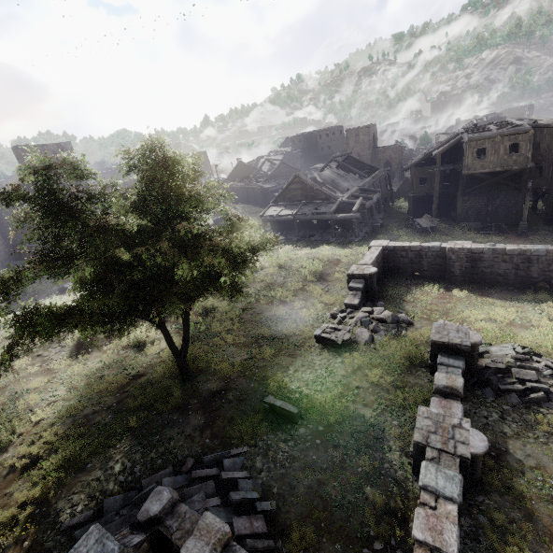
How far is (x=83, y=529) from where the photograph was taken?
25.0 feet

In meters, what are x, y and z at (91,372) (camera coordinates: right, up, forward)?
(-9.00, -4.62, 14.40)

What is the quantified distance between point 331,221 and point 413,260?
10.6 m

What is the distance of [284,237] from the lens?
110ft

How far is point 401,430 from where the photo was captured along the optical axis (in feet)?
33.4

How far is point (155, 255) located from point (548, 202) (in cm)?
3598

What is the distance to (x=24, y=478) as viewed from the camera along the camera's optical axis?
935cm

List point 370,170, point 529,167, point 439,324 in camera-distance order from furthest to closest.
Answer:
1. point 370,170
2. point 529,167
3. point 439,324

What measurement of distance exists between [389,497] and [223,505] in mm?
4418

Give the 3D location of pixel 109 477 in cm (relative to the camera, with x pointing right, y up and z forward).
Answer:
(-508, -611, 915)

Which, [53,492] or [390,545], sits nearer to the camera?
[390,545]

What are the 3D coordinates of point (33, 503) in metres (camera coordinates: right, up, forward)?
(-7.01, -6.53, 8.62)

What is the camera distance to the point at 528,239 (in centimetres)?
2620

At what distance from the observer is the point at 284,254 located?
27.0 meters

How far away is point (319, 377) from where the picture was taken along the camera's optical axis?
41.6 ft

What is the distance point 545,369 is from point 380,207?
24433mm

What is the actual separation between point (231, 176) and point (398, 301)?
46767mm

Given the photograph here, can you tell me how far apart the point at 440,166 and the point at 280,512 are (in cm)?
3345

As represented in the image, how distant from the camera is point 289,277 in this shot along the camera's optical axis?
2218 cm

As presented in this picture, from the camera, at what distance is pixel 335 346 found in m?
14.3

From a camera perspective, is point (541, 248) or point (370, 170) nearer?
point (541, 248)

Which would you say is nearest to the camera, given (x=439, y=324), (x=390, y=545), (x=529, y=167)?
(x=390, y=545)
